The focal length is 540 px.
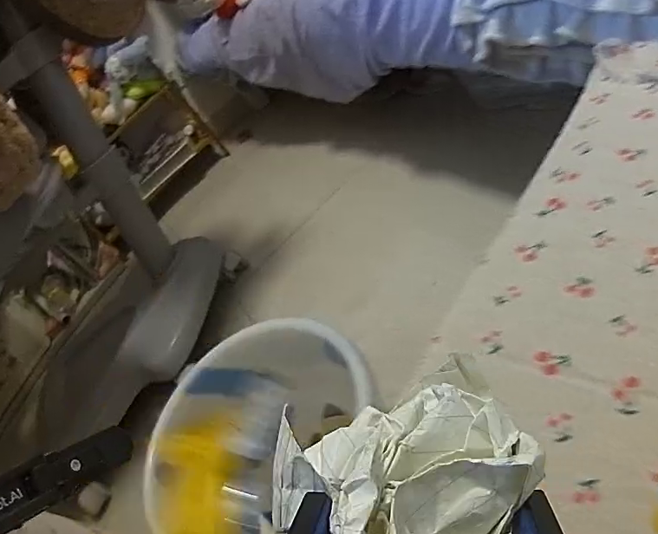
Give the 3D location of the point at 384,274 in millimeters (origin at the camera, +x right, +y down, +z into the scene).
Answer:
(88, 12, 854)

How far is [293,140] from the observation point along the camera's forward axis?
1.48 meters

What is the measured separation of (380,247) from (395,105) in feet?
1.69

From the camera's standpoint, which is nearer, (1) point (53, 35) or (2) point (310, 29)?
(1) point (53, 35)

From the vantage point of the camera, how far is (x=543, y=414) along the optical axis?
8.50 inches

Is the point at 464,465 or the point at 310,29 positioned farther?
the point at 310,29

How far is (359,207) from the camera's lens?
1.04 m

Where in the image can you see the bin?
[335,359]

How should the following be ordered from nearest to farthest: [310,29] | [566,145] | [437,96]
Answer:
[566,145]
[310,29]
[437,96]

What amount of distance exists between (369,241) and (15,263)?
2.022 feet

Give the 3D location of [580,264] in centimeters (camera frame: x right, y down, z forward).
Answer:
(13.1, -0.4, 25.9)

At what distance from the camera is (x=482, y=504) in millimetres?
97

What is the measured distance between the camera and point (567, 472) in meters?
0.19

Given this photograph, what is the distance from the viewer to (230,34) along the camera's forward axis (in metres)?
1.31

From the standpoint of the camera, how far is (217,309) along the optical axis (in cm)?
109.1

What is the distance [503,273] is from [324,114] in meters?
1.28

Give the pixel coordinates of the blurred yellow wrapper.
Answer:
[201, 498]

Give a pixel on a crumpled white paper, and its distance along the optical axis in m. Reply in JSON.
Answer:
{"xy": [423, 479], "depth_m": 0.101}

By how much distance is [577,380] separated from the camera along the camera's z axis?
21.7cm

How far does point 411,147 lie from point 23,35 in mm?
797
